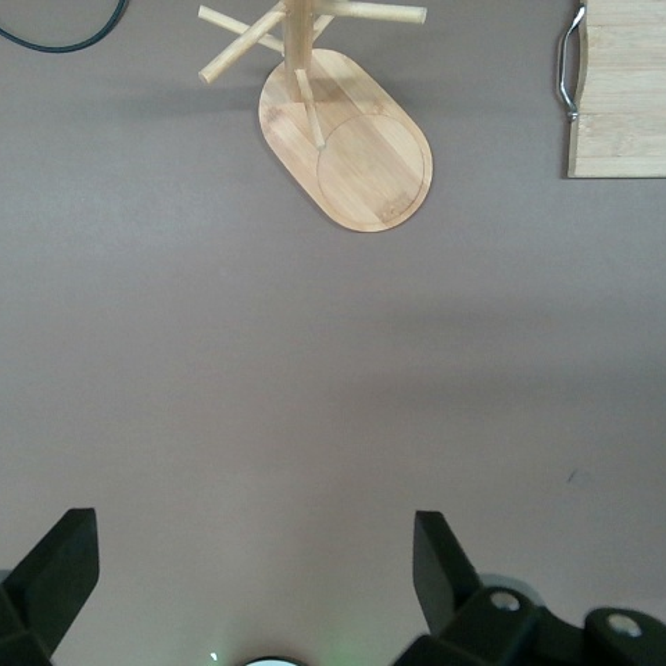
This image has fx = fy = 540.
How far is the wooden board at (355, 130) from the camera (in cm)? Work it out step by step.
Physical size ≈ 13.4 cm
Opposite edges: (298, 181), (391, 100)
Size in the image = √((391 - 298)² + (181 - 100)²) = 123 px
Distance from the camera = focal length × physical size / size in the image = 540 × 13.4 / 123 = 58.8 cm
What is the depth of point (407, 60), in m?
0.589
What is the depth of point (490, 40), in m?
0.584
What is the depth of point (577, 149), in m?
0.587
